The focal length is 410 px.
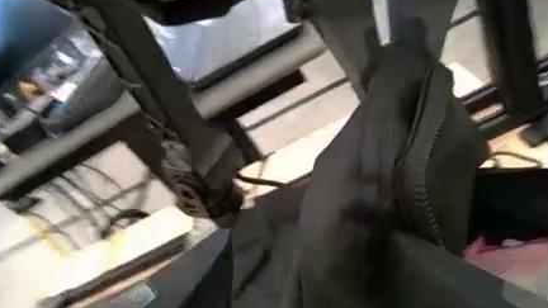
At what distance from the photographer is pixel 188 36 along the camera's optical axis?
1.115 metres

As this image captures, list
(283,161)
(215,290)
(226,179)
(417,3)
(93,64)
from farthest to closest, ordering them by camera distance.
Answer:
(93,64) > (283,161) > (226,179) > (417,3) > (215,290)

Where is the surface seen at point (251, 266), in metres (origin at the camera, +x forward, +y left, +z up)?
(0.481, 0.026, -0.134)

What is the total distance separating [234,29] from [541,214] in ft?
2.592

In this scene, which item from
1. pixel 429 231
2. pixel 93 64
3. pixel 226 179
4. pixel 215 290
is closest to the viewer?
pixel 215 290

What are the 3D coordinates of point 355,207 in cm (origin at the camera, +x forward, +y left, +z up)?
(10.8, -2.2, -1.4)

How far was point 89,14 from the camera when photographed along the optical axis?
1.102ft

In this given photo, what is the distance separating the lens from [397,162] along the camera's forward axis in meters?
0.110

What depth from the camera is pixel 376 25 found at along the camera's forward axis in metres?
0.157

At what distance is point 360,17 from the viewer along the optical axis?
151mm

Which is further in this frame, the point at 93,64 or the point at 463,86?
the point at 93,64

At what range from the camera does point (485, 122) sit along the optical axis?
0.474m

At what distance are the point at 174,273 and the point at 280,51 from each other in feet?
2.458

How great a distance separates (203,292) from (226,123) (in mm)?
752

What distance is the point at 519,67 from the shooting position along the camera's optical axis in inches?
16.54

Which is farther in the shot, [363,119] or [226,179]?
[226,179]

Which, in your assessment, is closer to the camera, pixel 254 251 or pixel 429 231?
pixel 429 231

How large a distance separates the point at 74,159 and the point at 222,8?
760 millimetres

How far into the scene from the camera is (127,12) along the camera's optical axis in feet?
1.165

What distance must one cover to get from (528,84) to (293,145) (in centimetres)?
34.0

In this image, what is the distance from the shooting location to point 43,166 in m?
0.843

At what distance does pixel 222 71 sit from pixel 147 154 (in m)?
0.225

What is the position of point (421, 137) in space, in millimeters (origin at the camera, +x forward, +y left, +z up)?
(113, -41, 4)
